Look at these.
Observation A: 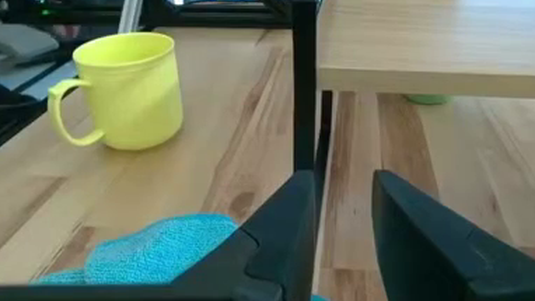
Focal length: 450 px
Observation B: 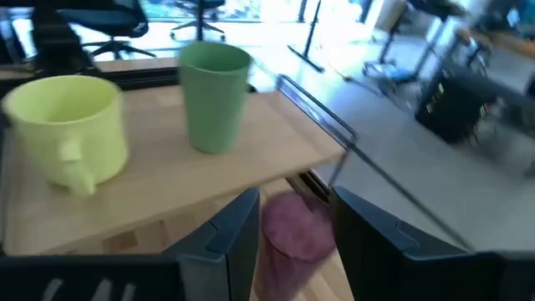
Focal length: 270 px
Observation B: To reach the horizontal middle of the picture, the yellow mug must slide right.
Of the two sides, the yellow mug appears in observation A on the left.
